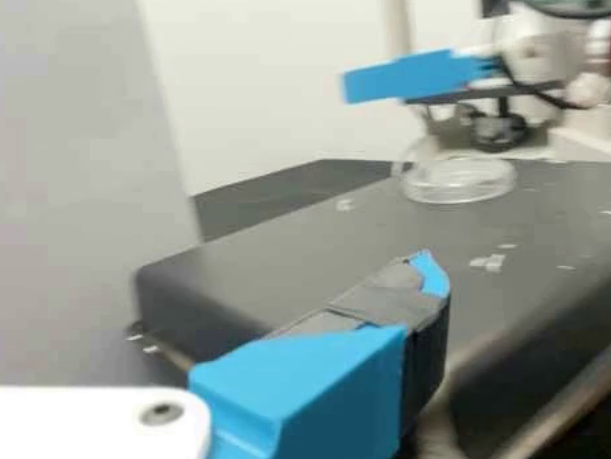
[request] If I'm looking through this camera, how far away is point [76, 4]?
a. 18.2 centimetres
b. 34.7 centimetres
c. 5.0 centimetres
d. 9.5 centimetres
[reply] b.
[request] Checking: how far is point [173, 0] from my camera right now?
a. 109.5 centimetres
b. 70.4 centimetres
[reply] a.
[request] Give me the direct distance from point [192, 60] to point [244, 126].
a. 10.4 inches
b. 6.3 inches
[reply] b.
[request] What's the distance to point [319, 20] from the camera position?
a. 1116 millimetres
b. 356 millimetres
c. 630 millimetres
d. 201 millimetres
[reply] a.
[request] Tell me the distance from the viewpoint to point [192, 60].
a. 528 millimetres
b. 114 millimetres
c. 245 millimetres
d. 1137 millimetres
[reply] d.
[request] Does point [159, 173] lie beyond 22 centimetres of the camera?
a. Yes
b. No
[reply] a.
